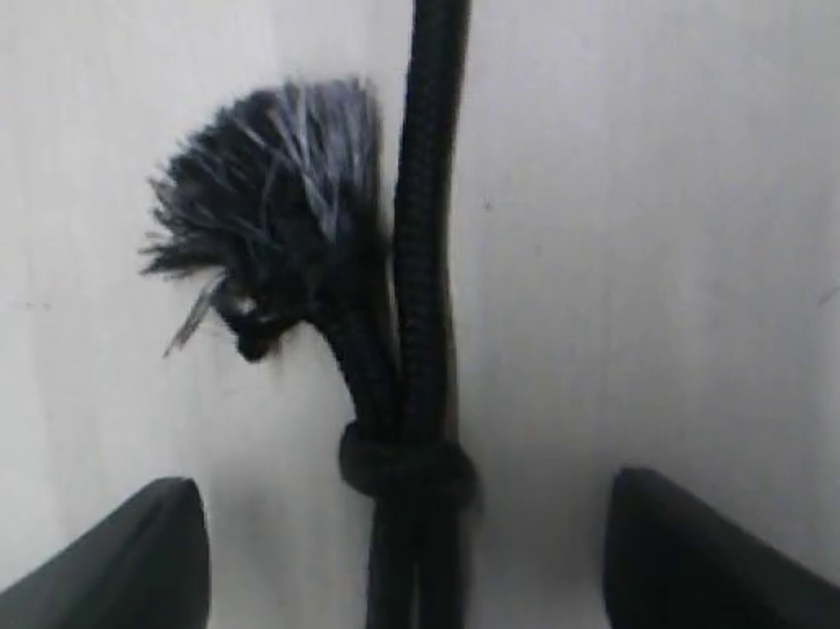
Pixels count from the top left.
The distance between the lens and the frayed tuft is 0.11 metres.
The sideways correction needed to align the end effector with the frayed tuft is 0.02 metres to the left.
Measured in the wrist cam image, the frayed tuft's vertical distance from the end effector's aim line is 0.05 metres up.
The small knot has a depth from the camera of 0.12 metres.
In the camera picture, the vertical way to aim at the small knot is up.
